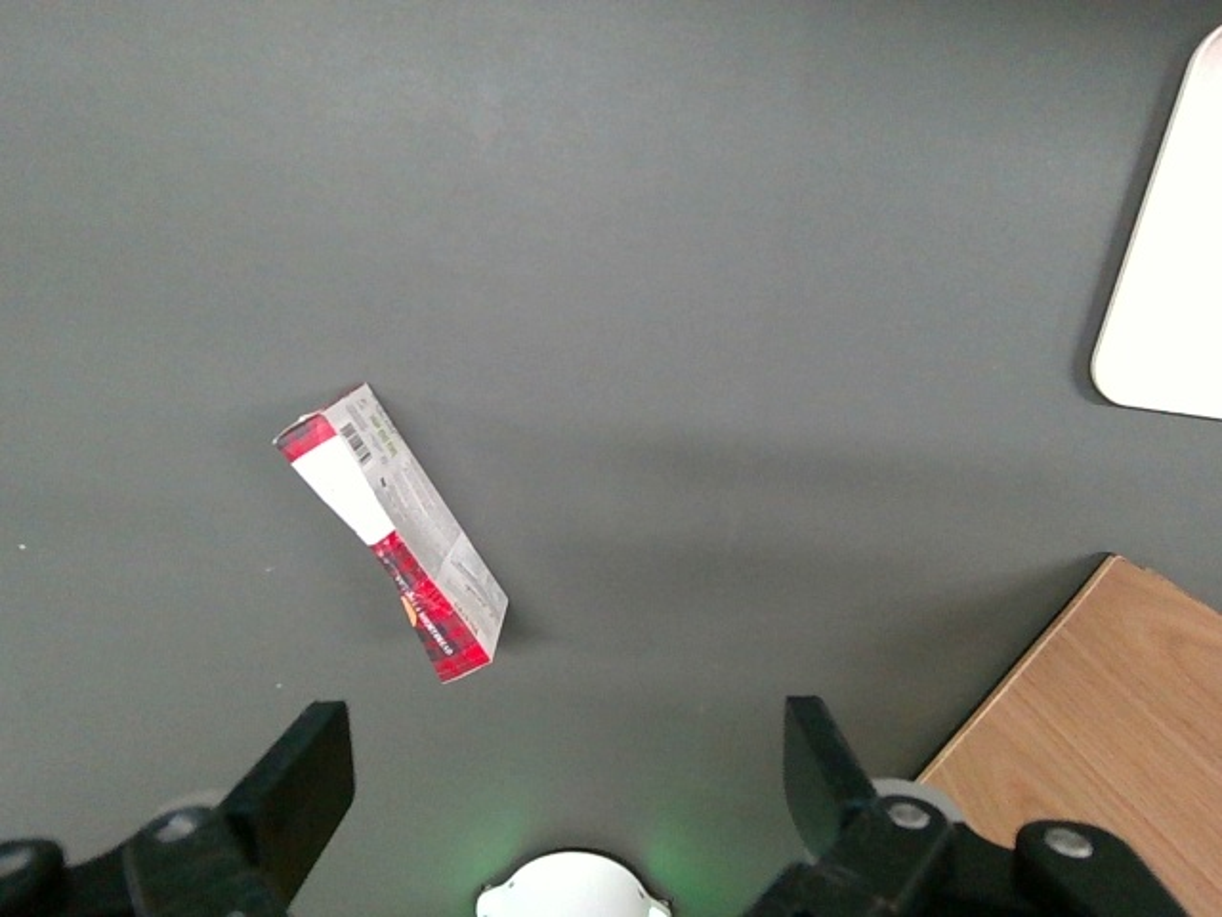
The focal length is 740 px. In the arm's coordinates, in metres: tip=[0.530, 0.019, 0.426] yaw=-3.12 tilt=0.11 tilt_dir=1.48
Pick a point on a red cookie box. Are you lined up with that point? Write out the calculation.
Red cookie box: pixel (394, 532)
Where the gripper would land: (603, 386)
Gap right in the image ~ -0.141 m
Gap up in the image ~ -0.081 m
Image right, in the arm's axes = (cos(yaw), sin(yaw)) = (cos(-3.12), sin(-3.12)) = (-1.000, -0.022)
Image up, in the arm's axes = (-sin(yaw), cos(yaw)) = (0.022, -1.000)
Move = gap right * image right + gap up * image up = -0.141 * (-1.000, -0.022) + (-0.081) * (0.022, -1.000) = (0.139, 0.084) m
Target = tip + move = (0.530, 0.019) + (0.139, 0.084) = (0.669, 0.103) m
Distance to move = sqrt(0.139**2 + 0.084**2) = 0.162 m
Lined up (within 0.02 m)? 0.162 >= 0.02, so no
